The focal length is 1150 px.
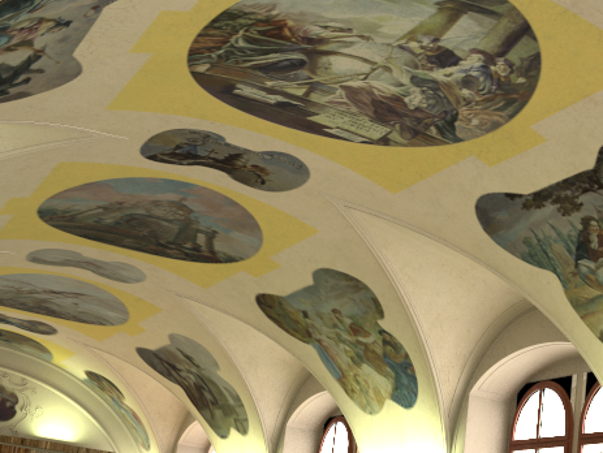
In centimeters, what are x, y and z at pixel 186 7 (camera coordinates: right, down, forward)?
(-115, -220, 1193)

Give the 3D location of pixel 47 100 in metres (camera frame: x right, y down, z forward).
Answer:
(-3.02, -1.48, 14.10)

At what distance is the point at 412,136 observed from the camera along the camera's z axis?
14.8 m

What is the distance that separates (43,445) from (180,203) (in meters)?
16.6

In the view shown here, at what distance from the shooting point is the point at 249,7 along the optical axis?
39.7 ft

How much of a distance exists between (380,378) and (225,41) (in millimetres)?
9868

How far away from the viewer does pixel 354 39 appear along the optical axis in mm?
12797

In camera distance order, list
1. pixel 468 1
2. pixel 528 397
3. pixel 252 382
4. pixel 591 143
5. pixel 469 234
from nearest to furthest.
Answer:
pixel 468 1 → pixel 591 143 → pixel 469 234 → pixel 528 397 → pixel 252 382

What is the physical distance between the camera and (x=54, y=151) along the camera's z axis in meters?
16.5

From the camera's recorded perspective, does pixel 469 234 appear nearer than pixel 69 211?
Yes

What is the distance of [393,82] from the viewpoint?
13645mm

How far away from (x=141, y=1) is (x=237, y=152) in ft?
17.0

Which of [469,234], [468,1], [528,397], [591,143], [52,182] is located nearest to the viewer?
[468,1]

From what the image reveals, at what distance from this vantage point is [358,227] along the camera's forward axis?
17.9 meters

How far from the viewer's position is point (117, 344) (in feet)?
97.9

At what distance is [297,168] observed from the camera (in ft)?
54.8

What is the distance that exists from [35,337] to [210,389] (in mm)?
6631

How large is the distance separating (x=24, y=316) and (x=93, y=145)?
48.1ft

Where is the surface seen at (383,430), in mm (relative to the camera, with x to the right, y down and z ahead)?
(1566, 3891, 21788)

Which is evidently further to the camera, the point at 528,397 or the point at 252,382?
the point at 252,382

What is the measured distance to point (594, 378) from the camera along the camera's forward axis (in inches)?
719

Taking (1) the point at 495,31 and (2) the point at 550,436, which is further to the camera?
(2) the point at 550,436

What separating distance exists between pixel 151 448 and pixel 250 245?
15.8 m
